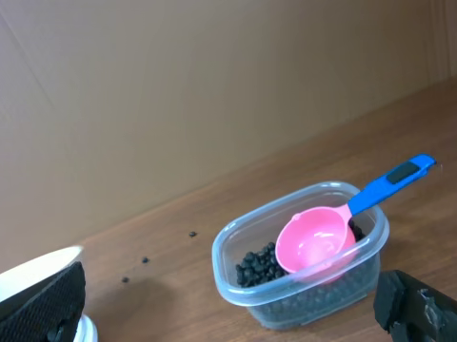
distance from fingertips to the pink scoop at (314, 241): 22.0 cm.
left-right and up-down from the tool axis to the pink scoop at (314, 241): Right 7.6 cm, down 11.6 cm.
